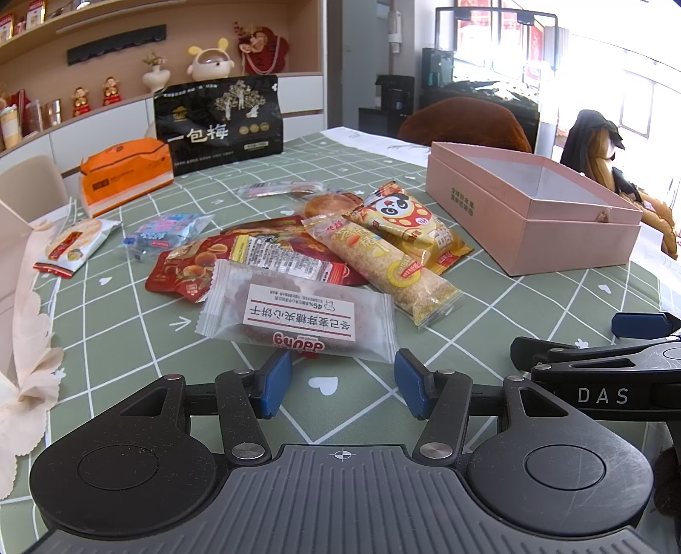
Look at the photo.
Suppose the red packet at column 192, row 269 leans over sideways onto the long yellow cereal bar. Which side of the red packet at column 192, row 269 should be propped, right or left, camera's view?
right
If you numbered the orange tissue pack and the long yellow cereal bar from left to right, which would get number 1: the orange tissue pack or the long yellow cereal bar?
the orange tissue pack
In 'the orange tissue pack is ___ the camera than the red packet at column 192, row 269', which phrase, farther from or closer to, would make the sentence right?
farther from
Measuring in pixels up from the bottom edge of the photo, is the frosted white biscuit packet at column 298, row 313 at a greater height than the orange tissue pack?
no
